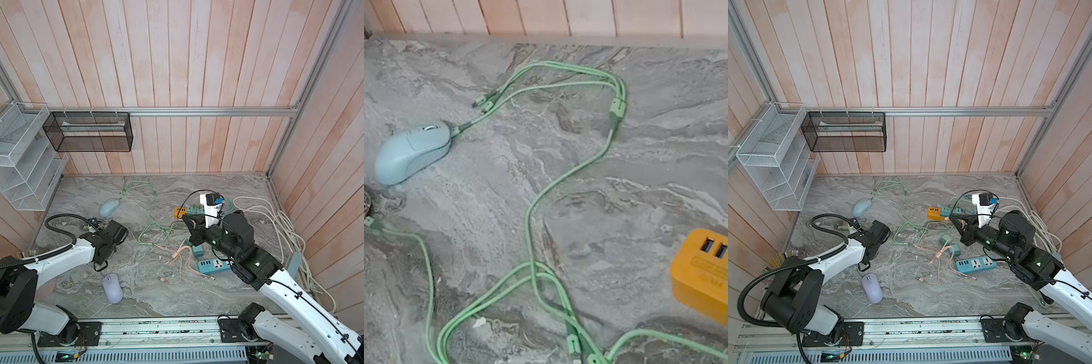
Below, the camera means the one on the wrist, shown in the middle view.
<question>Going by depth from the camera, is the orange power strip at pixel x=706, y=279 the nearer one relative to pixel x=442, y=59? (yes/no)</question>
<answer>Yes.</answer>
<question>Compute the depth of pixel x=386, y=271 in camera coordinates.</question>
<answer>20.7 in.</answer>
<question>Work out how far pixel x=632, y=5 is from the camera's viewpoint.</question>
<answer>26.5 in.</answer>
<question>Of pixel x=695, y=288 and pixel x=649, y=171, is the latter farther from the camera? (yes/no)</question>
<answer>Yes.</answer>
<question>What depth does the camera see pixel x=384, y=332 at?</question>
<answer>18.8 in.</answer>
